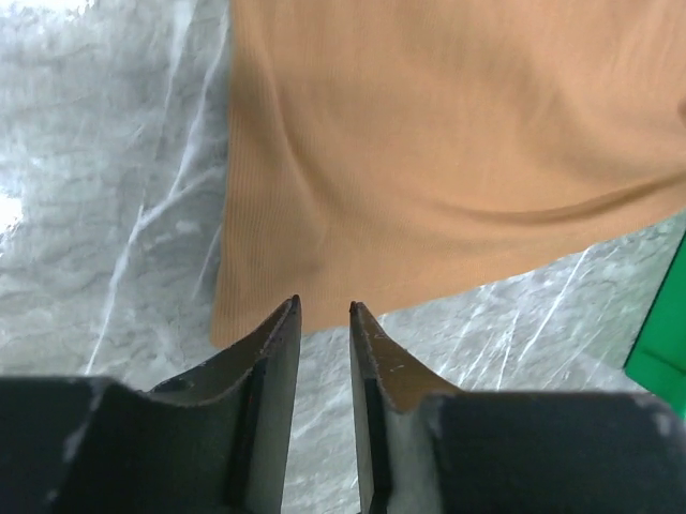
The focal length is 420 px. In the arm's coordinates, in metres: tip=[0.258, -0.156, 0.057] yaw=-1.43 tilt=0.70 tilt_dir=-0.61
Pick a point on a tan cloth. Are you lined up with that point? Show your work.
Tan cloth: at (430, 149)
Spot straight below the gripper: (276, 263)
Error right in the picture ≈ 0.080 m
Error up in the picture ≈ 0.046 m
Picture right, in the arm's axes = (cos(yaw), sin(yaw)) = (cos(-1.43), sin(-1.43)) = (0.140, -0.990)
Picture up, in the arm's axes = (-sin(yaw), cos(yaw)) = (0.990, 0.140)
Move = error right × picture right + error up × picture up = 0.080 × (0.140, -0.990) + 0.046 × (0.990, 0.140) = (0.057, -0.073) m
New position = tip + move = (0.258, -0.156) + (0.057, -0.073) = (0.315, -0.229) m
Length of the move = √(0.057² + (-0.073)²) = 0.093 m
Lined up (within 0.02 m)? 0.093 ≥ 0.02, so no
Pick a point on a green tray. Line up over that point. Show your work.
Green tray: at (656, 363)
Spot straight below the gripper: (276, 263)
Error right in the picture ≈ 0.353 m
Error up in the picture ≈ -0.160 m
Picture right, in the arm's axes = (cos(yaw), sin(yaw)) = (cos(-1.43), sin(-1.43)) = (0.140, -0.990)
Picture up, in the arm's axes = (-sin(yaw), cos(yaw)) = (0.990, 0.140)
Move = error right × picture right + error up × picture up = 0.353 × (0.140, -0.990) + (-0.160) × (0.990, 0.140) = (-0.109, -0.372) m
New position = tip + move = (0.258, -0.156) + (-0.109, -0.372) = (0.149, -0.528) m
Length of the move = √((-0.109)² + (-0.372)²) = 0.388 m
Already lined up (within 0.02 m)? 0.388 ≥ 0.02, so no
